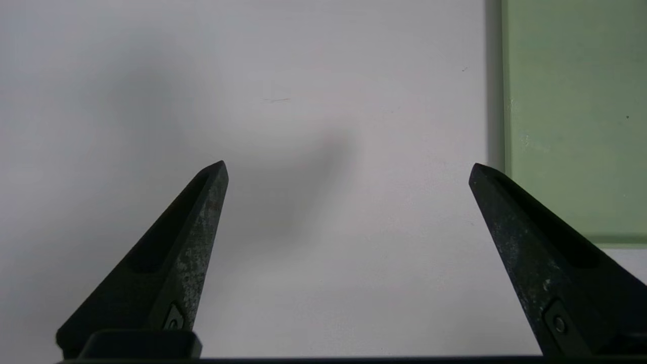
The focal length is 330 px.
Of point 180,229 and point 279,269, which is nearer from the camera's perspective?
point 180,229

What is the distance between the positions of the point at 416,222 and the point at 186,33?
0.20m

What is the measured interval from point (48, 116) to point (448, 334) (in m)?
0.30

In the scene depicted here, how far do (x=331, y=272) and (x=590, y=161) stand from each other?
0.19 metres

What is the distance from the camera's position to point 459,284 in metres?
0.21

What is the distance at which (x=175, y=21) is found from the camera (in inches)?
8.79

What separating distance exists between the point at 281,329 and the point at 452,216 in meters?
0.13

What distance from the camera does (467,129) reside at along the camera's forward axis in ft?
0.72

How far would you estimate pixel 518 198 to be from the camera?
100 millimetres

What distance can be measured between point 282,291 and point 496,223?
14.6cm

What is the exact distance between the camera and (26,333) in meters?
0.21

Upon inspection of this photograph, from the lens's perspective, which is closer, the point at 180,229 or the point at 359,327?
the point at 180,229

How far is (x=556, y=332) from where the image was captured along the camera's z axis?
0.08 metres

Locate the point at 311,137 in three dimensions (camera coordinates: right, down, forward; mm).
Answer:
(-8, -31, 218)

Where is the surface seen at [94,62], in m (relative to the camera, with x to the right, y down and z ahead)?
(-0.156, -0.083, 0.221)

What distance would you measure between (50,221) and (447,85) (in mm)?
280

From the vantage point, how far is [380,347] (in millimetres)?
209

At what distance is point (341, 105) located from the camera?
0.22 m

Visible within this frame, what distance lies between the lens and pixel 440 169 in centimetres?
21.8

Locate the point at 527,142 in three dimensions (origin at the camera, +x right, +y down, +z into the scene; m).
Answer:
(0.138, -0.028, 0.218)

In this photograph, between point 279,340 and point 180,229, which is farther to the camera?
point 279,340
